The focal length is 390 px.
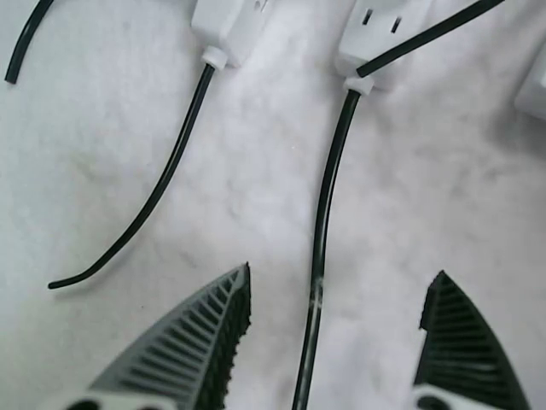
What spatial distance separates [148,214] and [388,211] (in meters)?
0.096

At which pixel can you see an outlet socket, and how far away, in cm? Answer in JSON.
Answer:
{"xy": [375, 29], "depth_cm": 14.1}

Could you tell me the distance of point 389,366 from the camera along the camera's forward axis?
0.144 metres

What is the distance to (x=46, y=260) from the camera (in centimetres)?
17.5

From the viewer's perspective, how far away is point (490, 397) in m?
0.073

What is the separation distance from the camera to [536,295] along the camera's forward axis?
0.138 m

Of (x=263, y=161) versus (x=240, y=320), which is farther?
(x=263, y=161)

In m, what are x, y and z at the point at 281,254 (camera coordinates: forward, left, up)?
(0.155, -0.007, -0.022)

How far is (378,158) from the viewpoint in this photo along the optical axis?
15.2 centimetres

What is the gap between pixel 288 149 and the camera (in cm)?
15.9

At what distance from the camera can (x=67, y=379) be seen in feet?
0.550

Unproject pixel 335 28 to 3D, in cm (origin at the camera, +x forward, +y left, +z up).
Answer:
(16.0, -2.9, 7.1)

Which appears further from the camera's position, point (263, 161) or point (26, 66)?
point (26, 66)

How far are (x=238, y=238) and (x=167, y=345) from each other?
0.070 meters

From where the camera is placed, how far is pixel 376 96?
15.4 cm

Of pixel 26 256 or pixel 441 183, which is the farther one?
pixel 26 256

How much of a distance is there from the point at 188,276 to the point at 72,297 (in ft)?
0.179
